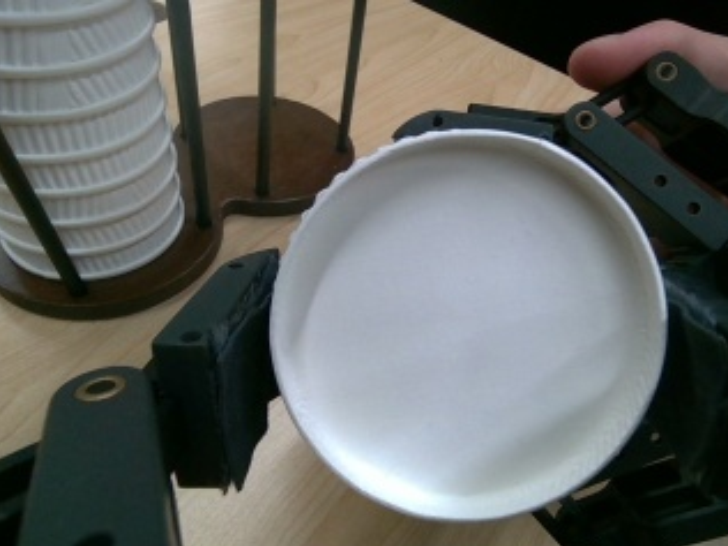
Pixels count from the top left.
Q1. How much is the width of the paper cup at x=471, y=296?
A1. 6 cm

